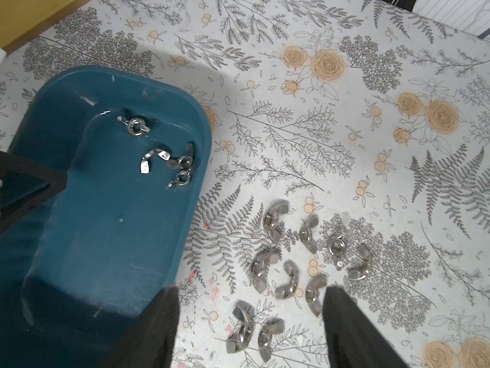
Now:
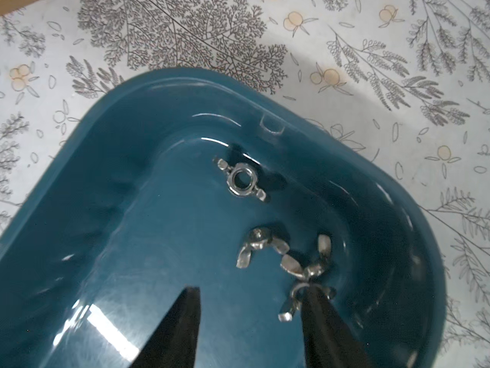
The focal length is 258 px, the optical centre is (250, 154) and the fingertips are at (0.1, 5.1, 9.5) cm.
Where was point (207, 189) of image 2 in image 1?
[118, 137]
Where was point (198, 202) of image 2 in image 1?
[113, 145]
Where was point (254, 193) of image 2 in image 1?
[143, 131]
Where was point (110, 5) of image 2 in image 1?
[42, 54]
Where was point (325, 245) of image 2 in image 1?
[188, 147]
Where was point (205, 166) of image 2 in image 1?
[114, 125]
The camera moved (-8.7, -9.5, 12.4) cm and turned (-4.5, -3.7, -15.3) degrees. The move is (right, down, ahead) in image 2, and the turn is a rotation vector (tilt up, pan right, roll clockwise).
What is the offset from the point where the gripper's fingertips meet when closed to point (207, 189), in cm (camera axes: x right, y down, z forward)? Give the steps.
Same point in image 1: (118, 137)
Lens distortion: small
Without the rotation = (118, 137) rotated by (4.5, 3.7, 15.3) degrees = (148, 86)
Disparity in y = 86 - 189 = -103 px
Pixels from centre = 86 - 154 = -68 px
Depth = (focal length * move down - pixels from centre * move ahead) / disparity = (258 * (-9.5) - (-68) * 12.4) / (-103) = (-2451 - (-843.2)) / (-103) = -1607.8 / (-103) = 15.6 cm
Right of the camera ≈ -2.6 cm
Down from the camera ≈ 1.9 cm
From the fingertips = (right, down, depth) - fingertips = (-2.6, 1.9, 15.6) - (0.1, 5.1, 9.5) = (-2.7, -3.2, 6.1) cm
Between the fingers? no
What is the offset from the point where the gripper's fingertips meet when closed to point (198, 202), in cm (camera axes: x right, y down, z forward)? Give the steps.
Same point in image 1: (113, 145)
Lens distortion: small
Without the rotation = (113, 145) rotated by (4.5, 3.7, 15.3) degrees = (142, 92)
Disparity in y = 92 - 202 = -110 px
Pixels from centre = 92 - 154 = -62 px
Depth = (focal length * move down - pixels from centre * move ahead) / disparity = (258 * (-9.5) - (-62) * 12.4) / (-110) = (-2451 - (-768.8)) / (-110) = -1682.2 / (-110) = 15.3 cm
Right of the camera ≈ -3.1 cm
Down from the camera ≈ 2.6 cm
From the fingertips = (right, down, depth) - fingertips = (-3.1, 2.6, 15.3) - (0.1, 5.1, 9.5) = (-3.2, -2.5, 5.8) cm
Between the fingers? no
